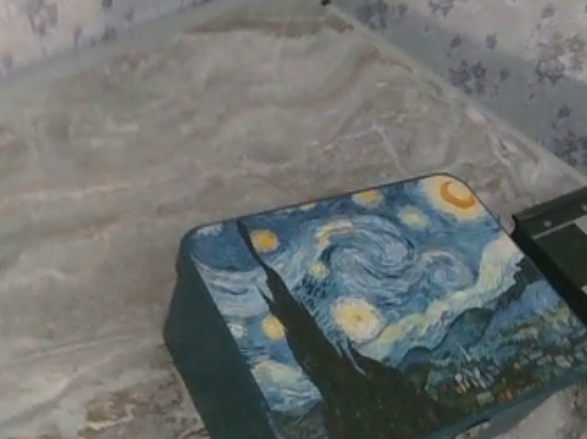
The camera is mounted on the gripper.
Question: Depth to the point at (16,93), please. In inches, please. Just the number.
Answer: 17.6

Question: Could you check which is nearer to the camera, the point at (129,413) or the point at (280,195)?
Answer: point at (129,413)

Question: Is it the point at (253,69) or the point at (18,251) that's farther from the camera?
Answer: point at (253,69)

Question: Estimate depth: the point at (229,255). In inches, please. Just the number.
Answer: 12.1

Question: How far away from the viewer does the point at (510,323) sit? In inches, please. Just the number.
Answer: 13.0

